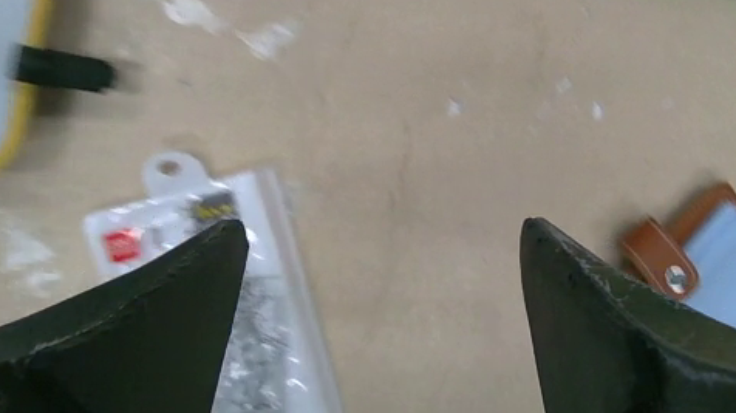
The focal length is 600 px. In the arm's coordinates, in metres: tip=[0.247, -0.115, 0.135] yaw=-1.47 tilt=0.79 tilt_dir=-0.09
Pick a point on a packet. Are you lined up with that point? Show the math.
Packet: at (276, 342)
Where the gripper would land if lowered vertically: (340, 170)
Gap right in the image ≈ -0.029 m
Gap up in the image ≈ -0.075 m
Image right, in the arm's axes = (cos(yaw), sin(yaw)) = (cos(-1.47), sin(-1.47)) = (0.101, -0.995)
Image up, in the arm's axes = (-sin(yaw), cos(yaw)) = (0.995, 0.101)
Move = gap right × image right + gap up × image up = -0.029 × (0.101, -0.995) + (-0.075) × (0.995, 0.101) = (-0.078, 0.021) m
Goal = tip + move = (0.247, -0.115) + (-0.078, 0.021) = (0.169, -0.094) m
Distance to move = √((-0.078)² + 0.021²) = 0.081 m
Lined up (within 0.02 m)? 0.081 ≥ 0.02, so no
